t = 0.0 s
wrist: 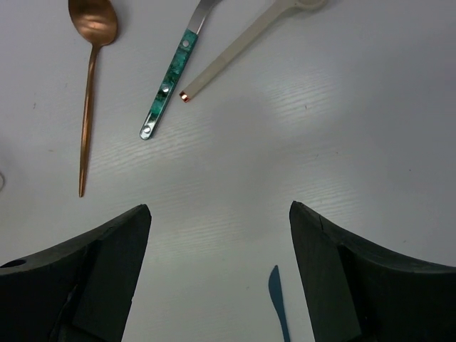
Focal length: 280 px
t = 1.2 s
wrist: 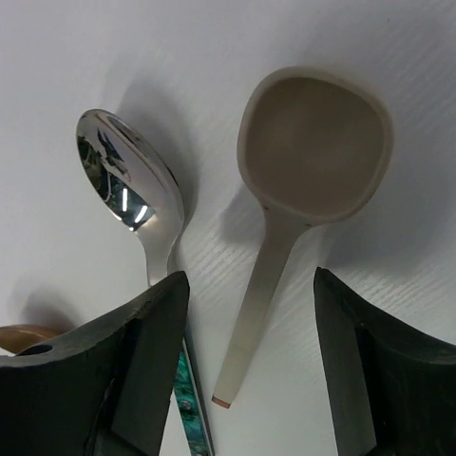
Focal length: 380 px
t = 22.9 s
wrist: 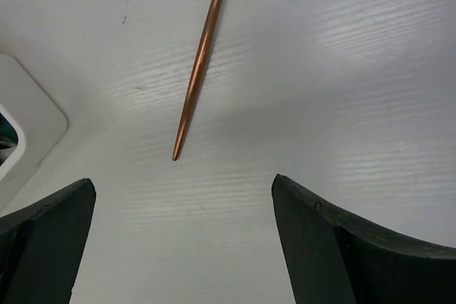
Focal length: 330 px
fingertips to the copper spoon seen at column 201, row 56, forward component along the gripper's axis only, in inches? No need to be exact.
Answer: 4 inches.
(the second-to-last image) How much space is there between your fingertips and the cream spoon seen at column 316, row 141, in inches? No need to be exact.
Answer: 2 inches.
